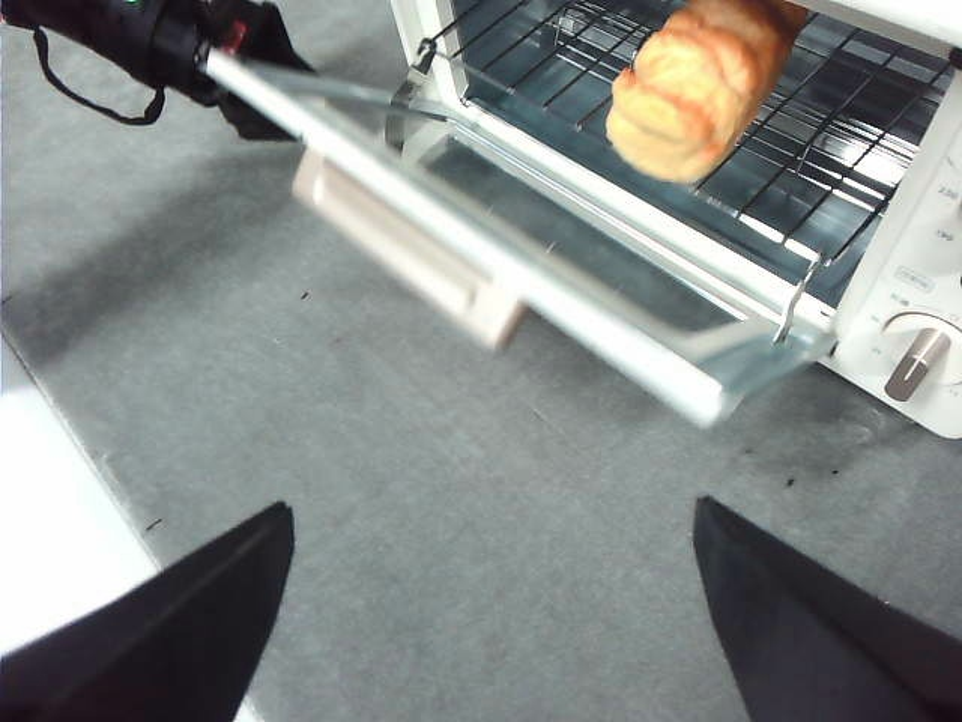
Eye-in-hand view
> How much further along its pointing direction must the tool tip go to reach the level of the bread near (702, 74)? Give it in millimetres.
216 millimetres
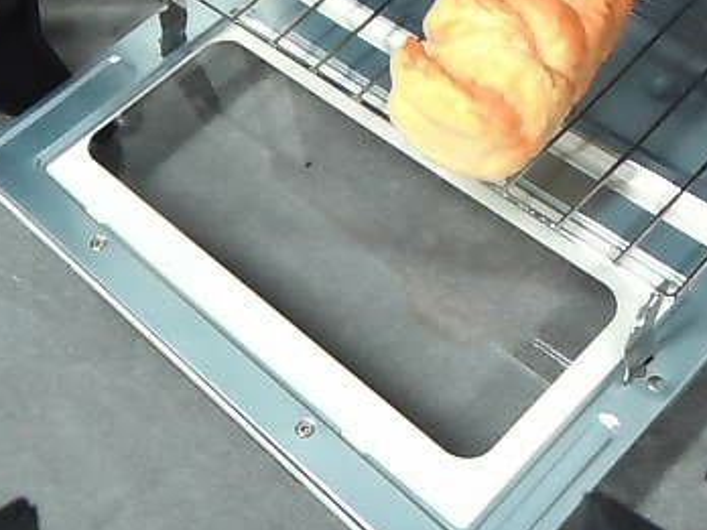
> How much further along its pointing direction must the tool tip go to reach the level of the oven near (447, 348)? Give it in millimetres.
238 millimetres
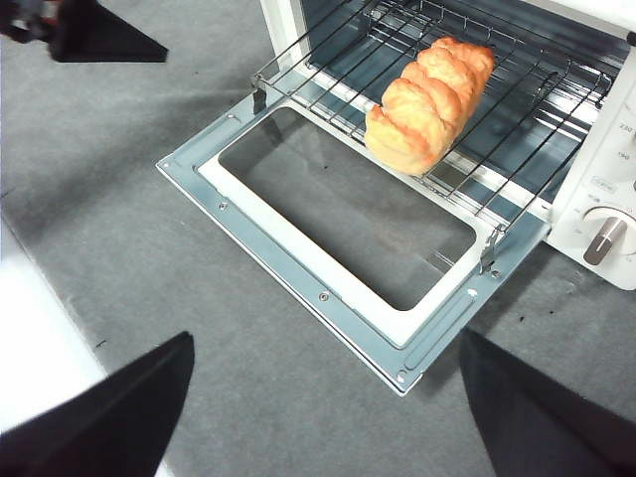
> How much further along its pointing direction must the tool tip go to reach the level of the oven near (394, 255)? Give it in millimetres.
240 millimetres
